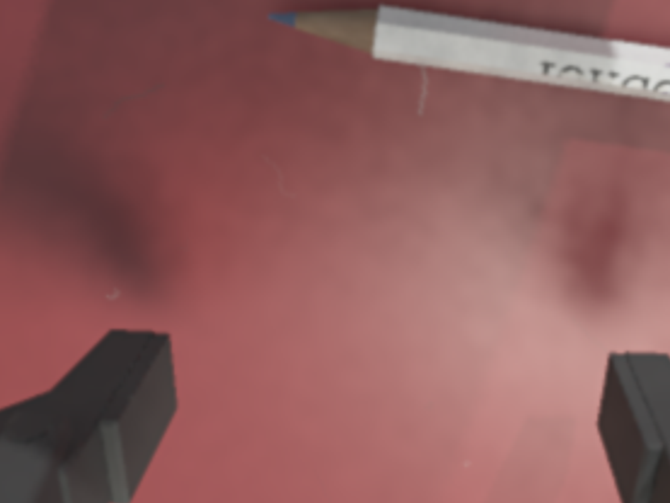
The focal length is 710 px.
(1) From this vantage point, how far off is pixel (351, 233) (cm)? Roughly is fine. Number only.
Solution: 12
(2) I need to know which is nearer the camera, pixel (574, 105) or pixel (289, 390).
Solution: pixel (574, 105)
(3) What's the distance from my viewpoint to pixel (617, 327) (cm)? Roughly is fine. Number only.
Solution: 12
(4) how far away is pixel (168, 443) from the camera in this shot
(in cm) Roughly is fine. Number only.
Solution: 14
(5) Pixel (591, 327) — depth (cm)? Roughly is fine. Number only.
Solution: 12
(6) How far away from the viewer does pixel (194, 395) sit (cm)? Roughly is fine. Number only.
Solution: 14
